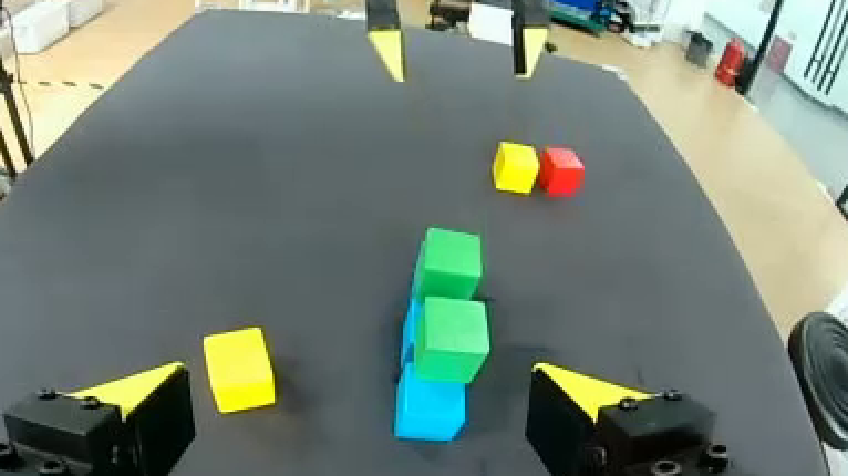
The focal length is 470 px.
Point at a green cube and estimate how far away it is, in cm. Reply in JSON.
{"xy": [454, 344], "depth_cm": 19.9}
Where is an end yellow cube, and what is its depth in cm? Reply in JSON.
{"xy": [519, 162], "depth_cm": 37.7}
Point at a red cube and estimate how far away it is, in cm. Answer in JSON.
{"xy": [563, 169], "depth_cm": 38.0}
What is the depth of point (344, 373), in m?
0.246
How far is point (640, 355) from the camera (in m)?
0.271
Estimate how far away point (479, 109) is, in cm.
49.4
